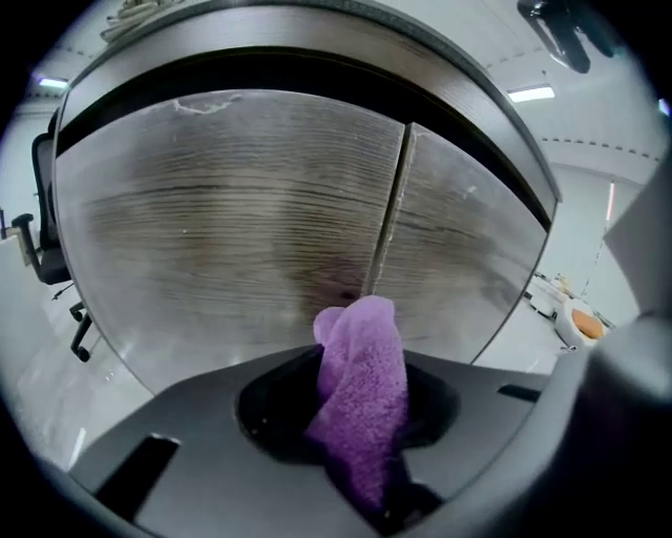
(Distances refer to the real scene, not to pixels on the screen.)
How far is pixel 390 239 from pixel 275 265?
8.3 centimetres

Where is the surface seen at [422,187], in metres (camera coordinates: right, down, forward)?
(0.060, -0.058, 0.100)

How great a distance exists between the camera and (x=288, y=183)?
0.083m

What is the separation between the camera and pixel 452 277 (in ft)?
0.479

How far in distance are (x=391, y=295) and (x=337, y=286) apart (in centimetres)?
5.3

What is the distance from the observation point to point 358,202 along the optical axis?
96 mm

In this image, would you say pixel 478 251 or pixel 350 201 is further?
pixel 478 251

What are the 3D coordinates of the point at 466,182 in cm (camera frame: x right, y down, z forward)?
(10.8, -7.3, 10.3)

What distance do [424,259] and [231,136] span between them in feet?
0.534

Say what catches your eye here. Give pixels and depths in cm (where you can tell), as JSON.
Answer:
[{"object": "cloth", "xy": [362, 390]}, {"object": "office chair", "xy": [47, 226]}, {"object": "wood-grain cabinet doors", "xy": [243, 222], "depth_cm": 8.7}]

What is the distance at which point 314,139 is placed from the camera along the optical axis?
7.4cm

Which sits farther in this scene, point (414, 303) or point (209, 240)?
point (414, 303)

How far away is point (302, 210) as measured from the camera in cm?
9.2

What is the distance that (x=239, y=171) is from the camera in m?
0.074

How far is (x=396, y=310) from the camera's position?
5.86 inches

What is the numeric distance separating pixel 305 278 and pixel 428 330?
17.0 cm

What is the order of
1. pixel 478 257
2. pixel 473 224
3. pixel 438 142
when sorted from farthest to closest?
pixel 478 257 → pixel 473 224 → pixel 438 142

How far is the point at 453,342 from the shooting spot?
0.215m
